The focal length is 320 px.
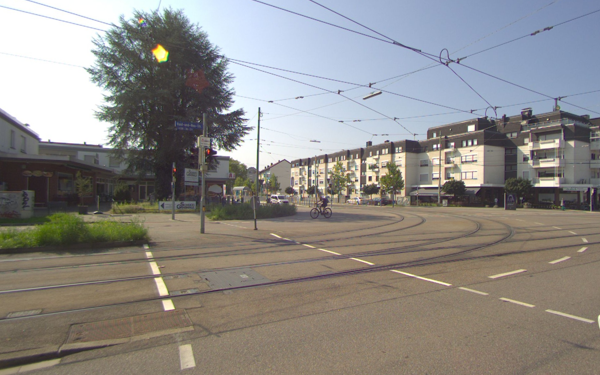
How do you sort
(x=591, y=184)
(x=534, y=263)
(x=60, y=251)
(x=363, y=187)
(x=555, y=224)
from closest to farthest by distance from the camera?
1. (x=534, y=263)
2. (x=60, y=251)
3. (x=555, y=224)
4. (x=591, y=184)
5. (x=363, y=187)

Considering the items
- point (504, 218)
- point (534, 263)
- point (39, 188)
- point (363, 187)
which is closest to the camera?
point (534, 263)

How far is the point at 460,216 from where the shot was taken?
899 inches

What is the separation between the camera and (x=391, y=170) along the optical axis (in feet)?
186

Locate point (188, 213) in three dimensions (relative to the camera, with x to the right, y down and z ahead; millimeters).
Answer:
(-7710, 1730, 22321)

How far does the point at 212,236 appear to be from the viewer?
35.7 feet

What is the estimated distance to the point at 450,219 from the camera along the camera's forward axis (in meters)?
20.0

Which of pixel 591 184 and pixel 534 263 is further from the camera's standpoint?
pixel 591 184

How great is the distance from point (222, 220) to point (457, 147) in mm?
51976

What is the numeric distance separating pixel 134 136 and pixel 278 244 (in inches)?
1051

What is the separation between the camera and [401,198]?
196 ft

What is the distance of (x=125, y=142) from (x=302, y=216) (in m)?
20.7

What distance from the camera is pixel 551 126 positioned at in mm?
50422

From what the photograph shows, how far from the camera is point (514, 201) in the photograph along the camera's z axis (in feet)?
166

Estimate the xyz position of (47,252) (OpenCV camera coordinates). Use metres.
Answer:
(-6.38, 1.58, 8.19)

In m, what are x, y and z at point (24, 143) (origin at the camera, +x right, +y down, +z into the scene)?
(-24.77, -3.78, 29.08)

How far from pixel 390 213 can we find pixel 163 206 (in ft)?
56.8

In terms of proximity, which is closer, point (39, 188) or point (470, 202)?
point (39, 188)

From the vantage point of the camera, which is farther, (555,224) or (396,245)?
(555,224)

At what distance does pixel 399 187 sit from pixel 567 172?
26.5 meters

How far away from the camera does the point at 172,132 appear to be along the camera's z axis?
31987mm

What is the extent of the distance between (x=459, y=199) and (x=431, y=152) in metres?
13.1

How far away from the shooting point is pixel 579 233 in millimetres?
13621
